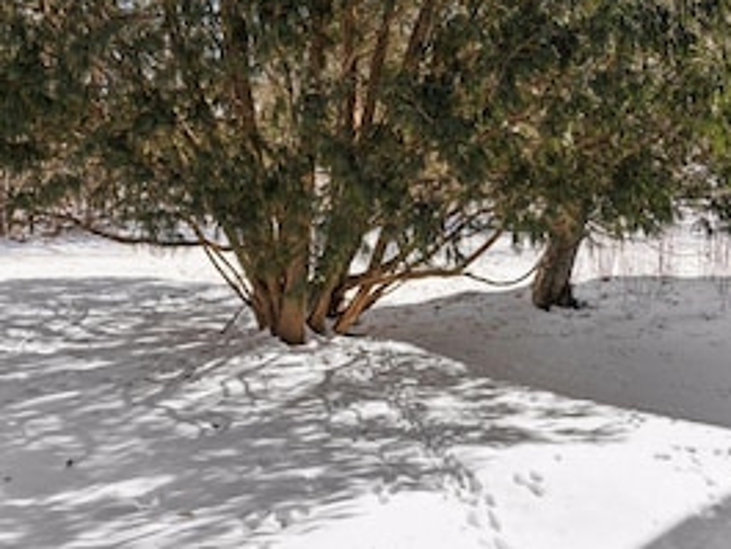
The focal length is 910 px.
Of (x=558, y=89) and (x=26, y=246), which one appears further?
(x=26, y=246)

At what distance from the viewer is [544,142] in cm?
472

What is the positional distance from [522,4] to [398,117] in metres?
0.88

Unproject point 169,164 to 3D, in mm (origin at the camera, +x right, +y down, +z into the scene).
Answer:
(-1155, -660, 5312)

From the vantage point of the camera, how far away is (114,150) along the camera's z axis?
5.07m

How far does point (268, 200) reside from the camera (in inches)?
206

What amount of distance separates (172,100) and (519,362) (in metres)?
3.28

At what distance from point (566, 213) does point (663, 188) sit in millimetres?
583

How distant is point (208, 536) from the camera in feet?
12.1

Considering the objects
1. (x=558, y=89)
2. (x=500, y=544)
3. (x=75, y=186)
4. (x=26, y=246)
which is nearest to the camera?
(x=500, y=544)

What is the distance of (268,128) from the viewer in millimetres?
5570

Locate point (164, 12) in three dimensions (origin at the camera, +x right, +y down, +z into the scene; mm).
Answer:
(-1113, -1449, 4862)

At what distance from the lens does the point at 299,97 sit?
5050 millimetres

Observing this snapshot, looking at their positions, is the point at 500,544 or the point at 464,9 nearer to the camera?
the point at 500,544

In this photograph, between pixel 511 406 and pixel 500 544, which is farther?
pixel 511 406

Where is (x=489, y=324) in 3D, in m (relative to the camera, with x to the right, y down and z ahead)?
(1.09, 0.41, 8.09)

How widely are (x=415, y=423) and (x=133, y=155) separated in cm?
218

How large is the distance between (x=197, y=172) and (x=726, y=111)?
2937 millimetres

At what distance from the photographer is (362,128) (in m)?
5.31

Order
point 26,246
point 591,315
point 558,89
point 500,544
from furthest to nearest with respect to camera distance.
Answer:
point 26,246 > point 591,315 > point 558,89 > point 500,544

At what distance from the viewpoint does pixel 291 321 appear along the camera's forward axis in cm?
650

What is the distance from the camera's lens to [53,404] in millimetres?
5382

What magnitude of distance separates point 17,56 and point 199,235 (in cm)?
163
